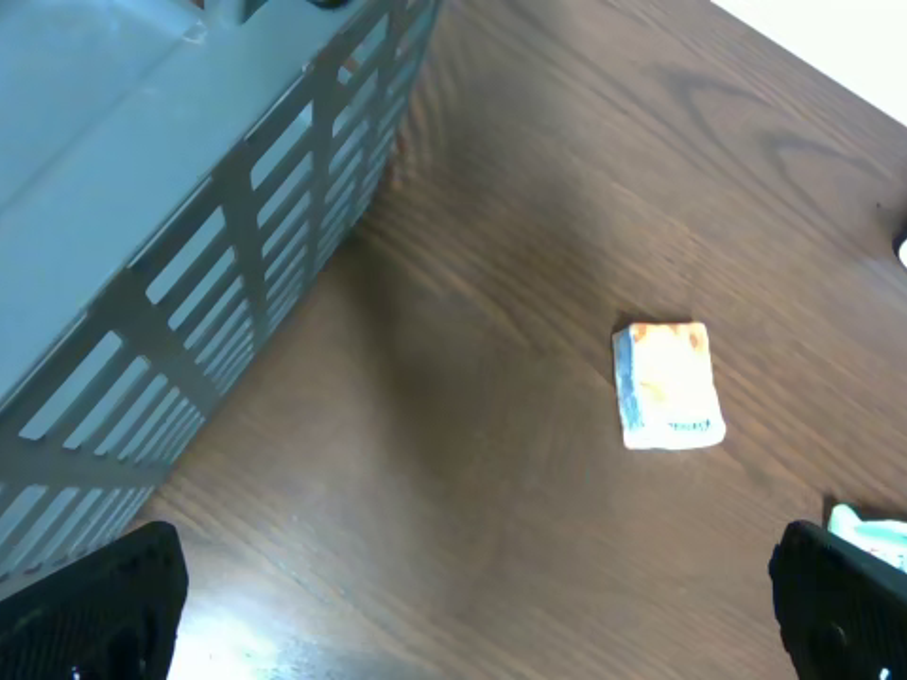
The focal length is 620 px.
Looking at the picture, what's the actual width of the yellow snack packet @ (671, 422)? Reply in plain English.

Measured across, the yellow snack packet @ (671, 422) comes to 2.2 inches.

